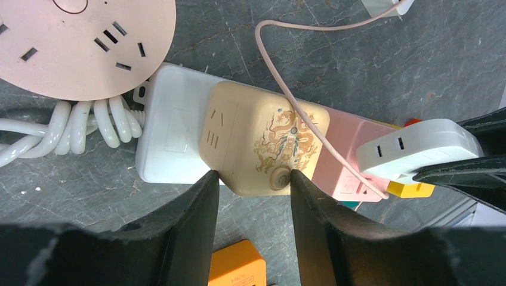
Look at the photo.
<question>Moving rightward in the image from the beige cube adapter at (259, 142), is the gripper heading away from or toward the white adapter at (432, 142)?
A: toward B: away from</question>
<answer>A</answer>
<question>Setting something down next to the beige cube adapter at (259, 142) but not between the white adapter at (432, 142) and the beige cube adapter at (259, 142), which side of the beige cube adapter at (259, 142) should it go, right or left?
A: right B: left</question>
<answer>B</answer>
